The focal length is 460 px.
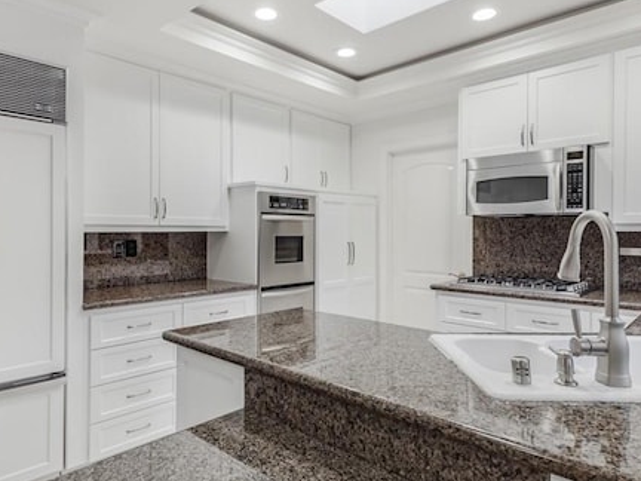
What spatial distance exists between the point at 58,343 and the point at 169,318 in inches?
25.9

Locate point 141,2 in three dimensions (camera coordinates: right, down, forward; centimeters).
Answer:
(-87, -115, 217)

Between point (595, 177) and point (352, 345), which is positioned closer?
point (352, 345)

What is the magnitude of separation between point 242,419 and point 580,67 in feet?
9.46

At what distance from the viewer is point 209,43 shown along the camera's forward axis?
277 cm

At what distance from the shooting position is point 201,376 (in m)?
1.45

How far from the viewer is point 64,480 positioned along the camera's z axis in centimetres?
87

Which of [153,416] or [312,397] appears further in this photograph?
[153,416]

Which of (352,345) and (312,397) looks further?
(352,345)

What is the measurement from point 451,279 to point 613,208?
1356mm

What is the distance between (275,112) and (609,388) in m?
3.22

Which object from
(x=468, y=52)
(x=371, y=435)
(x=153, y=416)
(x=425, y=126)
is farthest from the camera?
(x=425, y=126)

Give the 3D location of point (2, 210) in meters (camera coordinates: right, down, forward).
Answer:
(-1.42, -0.14, 1.98)

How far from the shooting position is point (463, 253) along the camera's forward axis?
3845 millimetres

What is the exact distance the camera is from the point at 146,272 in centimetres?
320

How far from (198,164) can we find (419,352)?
237cm

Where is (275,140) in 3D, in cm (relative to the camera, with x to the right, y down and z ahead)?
(-38, -83, 375)

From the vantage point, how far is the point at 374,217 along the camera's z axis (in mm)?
4284

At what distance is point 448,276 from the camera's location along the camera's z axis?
396 centimetres

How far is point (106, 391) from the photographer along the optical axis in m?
2.45

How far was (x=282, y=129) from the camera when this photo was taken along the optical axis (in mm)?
3808

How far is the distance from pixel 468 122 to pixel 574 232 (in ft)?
7.86

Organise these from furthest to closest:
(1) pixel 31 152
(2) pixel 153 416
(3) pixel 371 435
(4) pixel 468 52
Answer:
(4) pixel 468 52, (2) pixel 153 416, (1) pixel 31 152, (3) pixel 371 435
